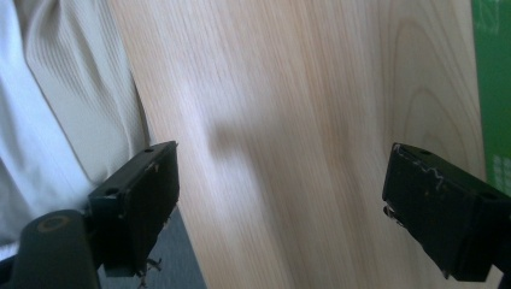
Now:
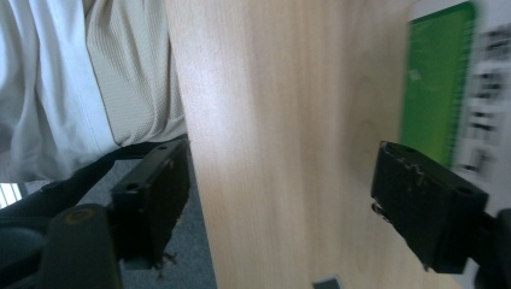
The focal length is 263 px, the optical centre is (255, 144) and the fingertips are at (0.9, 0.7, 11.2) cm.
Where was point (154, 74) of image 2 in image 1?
[117, 85]
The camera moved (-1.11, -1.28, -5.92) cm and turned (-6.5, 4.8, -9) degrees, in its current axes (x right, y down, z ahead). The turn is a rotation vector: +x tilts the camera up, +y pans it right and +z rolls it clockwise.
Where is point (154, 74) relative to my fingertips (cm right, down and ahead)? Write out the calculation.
In image 1: (117, 85)
Lens distortion: small
Corrected for the turn = (117, 85) rotated by (6.5, -4.8, 9) degrees = (96, 24)
Disparity in x = 96 − 154 = -58 px
Pixels from centre = 96 − 255 = -159 px
Depth = (focal length × move right − pixels from centre × move ahead) / disparity = (263 × (-1.11) − (-159) × (-5.92)) / (-58) = (-291.93 − 941.28) / (-58) = -1233.21 / (-58) = 21.3 cm
Right of the camera = (x − centre x) × depth / focal length = (154 − 255) × 21.3 / 263 = -8.2 cm
Down from the camera = (y − centre y) × depth / focal length = (74 − 144) × 21.3 / 263 = -5.7 cm
Offset = (right, down, depth) − fingertips = (-8.2, -5.7, 21.3) − (0.9, 0.7, 11.2) = (-9.1, -6.4, 10.1) cm
Between the fingers? no
